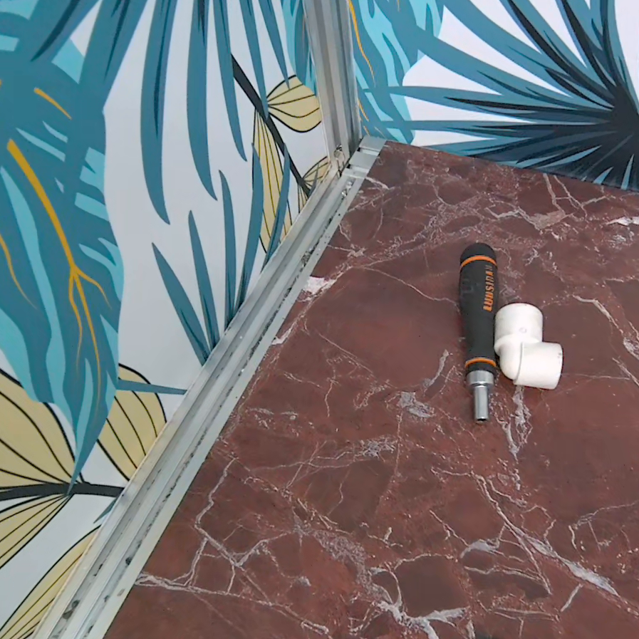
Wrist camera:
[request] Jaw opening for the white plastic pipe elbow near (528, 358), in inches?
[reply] 2.0 in
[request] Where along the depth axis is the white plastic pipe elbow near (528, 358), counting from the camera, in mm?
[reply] 367 mm
